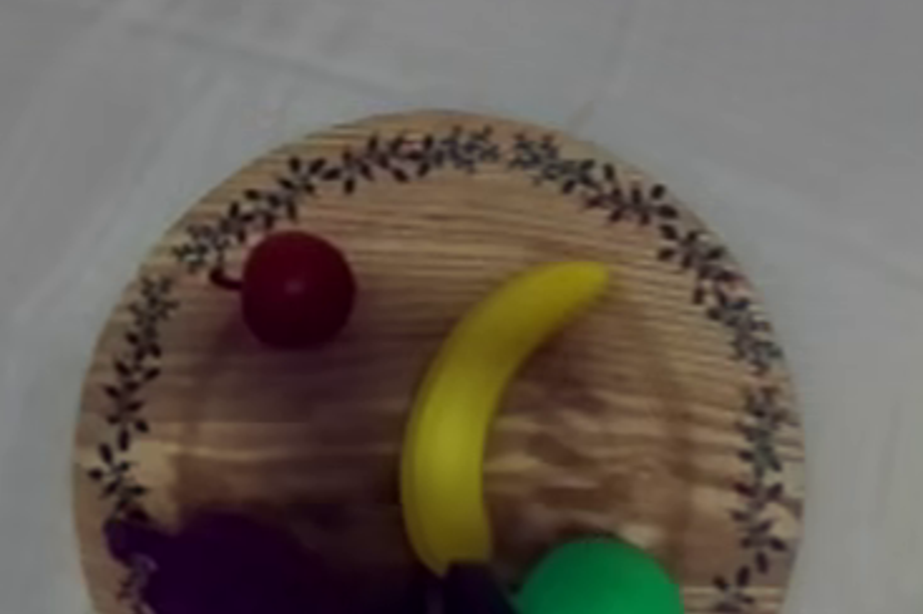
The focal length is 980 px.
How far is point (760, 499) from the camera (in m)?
0.391
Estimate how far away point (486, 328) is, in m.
0.375
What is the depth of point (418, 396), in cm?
37.5
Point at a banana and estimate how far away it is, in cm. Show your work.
Location: (539, 298)
Endpoints: (419, 554), (543, 265)
Size in the image = √((543 - 419)² + (554 - 265)²) = 314 px
Actual size ≈ 12.3 cm
Depth = focal length · actual size / size in the image = 980 · 12.3 / 314 = 38.4 cm
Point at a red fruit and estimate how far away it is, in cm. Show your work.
Location: (298, 280)
Endpoints: (263, 239), (326, 339)
Size in the image = √((326 - 263)² + (339 - 239)²) = 118 px
Actual size ≈ 4.7 cm
Depth = focal length · actual size / size in the image = 980 · 4.7 / 118 = 39.0 cm
